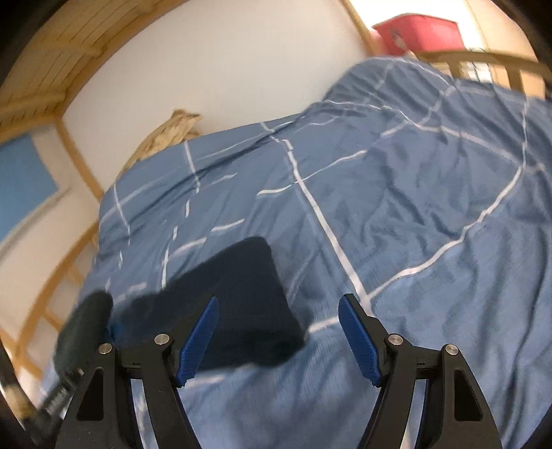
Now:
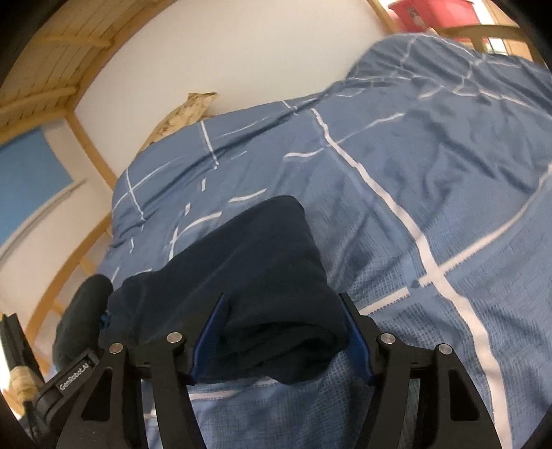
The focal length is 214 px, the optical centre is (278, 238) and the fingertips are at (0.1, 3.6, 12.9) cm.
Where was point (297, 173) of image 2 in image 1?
[268, 208]
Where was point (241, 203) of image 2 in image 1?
[222, 232]
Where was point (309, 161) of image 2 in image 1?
[279, 196]
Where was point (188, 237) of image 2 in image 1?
[177, 260]
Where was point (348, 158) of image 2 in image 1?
[310, 198]
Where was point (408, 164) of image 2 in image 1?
[355, 208]
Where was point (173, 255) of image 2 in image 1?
[166, 276]
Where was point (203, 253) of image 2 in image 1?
[197, 279]
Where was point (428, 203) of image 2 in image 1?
[362, 247]
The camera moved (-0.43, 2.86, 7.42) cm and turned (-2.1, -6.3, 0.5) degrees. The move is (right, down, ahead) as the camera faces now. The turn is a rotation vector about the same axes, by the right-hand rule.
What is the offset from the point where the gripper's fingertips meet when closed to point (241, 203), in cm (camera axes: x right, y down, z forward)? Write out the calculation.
In image 1: (222, 232)
Lens distortion: small
Corrected for the turn = (222, 232) rotated by (2.1, 6.3, -0.5) degrees = (246, 225)
Disparity in y = 225 - 203 = 22 px
Pixels from centre = 225 - 238 = -13 px
Depth = (focal length * move down - pixels from centre * move ahead) / disparity = (214 * 2.86 - (-13) * 7.42) / 22 = (612.04 - (-96.46)) / 22 = 708.5 / 22 = 32.2 cm
Right of the camera: about -5.8 cm
Down from the camera: about -5.3 cm
Offset = (right, down, depth) - fingertips = (-5.8, -5.3, 32.2) - (0.1, 3.6, 12.9) = (-5.9, -8.9, 19.3) cm
Between the fingers? no
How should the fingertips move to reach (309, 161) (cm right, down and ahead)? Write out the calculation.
In image 1: (279, 196)
Lens distortion: too large to triangulate
Estimated depth: about 30.5 cm
Right of the camera: about 4.7 cm
Down from the camera: about -11.6 cm
Offset = (right, down, depth) - fingertips = (4.7, -11.6, 30.5) - (0.1, 3.6, 12.9) = (4.6, -15.2, 17.6) cm
Between the fingers? no
